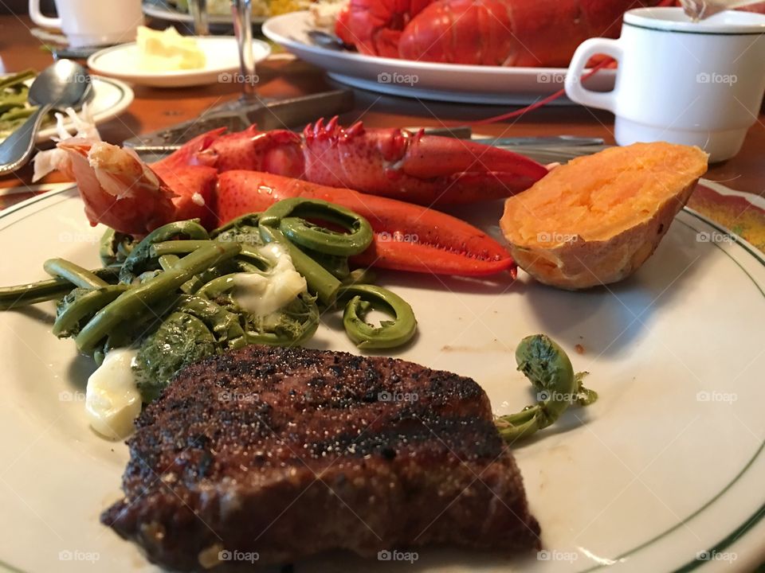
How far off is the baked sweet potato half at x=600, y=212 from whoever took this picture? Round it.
32 cm
